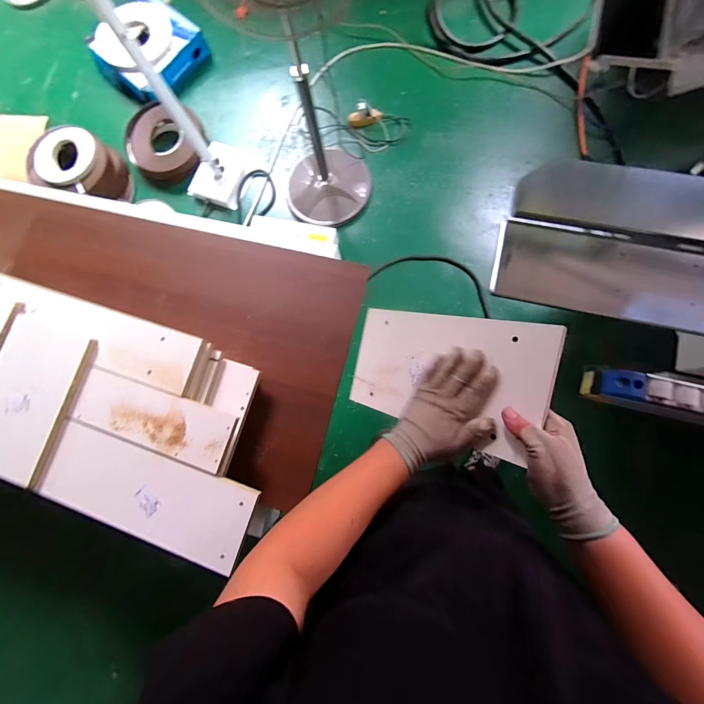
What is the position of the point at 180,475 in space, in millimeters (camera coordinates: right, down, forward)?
(-322, 231, 598)

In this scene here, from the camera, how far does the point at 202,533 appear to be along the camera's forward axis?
1.892 ft

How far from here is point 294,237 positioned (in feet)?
4.434

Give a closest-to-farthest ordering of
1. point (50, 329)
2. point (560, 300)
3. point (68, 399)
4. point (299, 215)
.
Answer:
point (68, 399) < point (50, 329) < point (560, 300) < point (299, 215)

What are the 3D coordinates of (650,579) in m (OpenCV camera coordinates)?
(0.298, 0.227, 0.318)

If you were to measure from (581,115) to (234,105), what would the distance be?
1834 mm

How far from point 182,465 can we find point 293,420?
228 millimetres

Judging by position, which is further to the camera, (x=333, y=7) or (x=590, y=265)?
(x=590, y=265)

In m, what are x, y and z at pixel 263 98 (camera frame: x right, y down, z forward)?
(-0.510, -1.458, 1.832)

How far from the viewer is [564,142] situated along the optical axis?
1.587 metres

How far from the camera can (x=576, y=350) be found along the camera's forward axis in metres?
1.245

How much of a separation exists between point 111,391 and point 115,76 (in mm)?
2186

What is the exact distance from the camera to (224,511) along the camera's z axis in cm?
58.0

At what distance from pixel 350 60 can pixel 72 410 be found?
192.3cm

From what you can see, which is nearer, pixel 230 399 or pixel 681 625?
pixel 681 625

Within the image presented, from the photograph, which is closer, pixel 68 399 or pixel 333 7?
pixel 68 399

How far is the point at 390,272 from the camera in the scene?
148.4cm

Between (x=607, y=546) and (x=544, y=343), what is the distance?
22.8 cm

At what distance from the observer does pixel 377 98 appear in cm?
169.4

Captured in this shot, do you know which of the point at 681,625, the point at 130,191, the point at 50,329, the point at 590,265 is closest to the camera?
the point at 681,625

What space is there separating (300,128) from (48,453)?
6.207 feet

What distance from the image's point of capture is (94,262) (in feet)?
2.649

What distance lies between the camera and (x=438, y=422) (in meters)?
0.446
